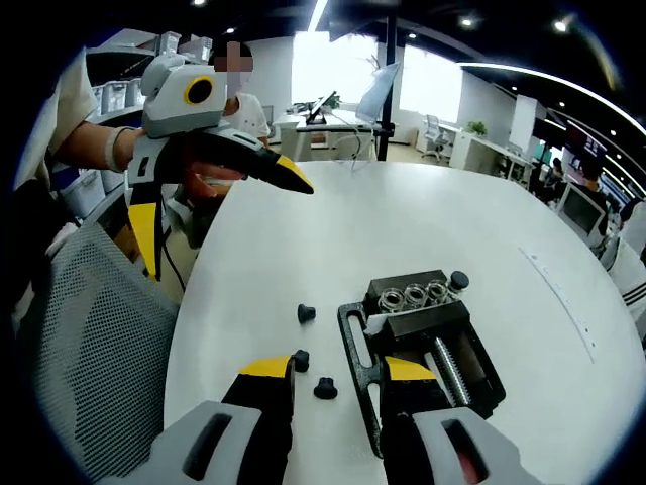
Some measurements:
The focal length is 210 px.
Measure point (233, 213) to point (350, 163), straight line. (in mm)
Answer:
355 millimetres
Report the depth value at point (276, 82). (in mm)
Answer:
2919 millimetres
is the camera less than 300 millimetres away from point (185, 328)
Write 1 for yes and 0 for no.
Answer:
1
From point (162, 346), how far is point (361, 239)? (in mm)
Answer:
290 millimetres
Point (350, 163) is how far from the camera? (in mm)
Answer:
548 millimetres
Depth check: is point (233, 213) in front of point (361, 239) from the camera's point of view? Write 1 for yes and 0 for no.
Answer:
0
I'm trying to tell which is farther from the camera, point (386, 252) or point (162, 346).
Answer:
point (386, 252)
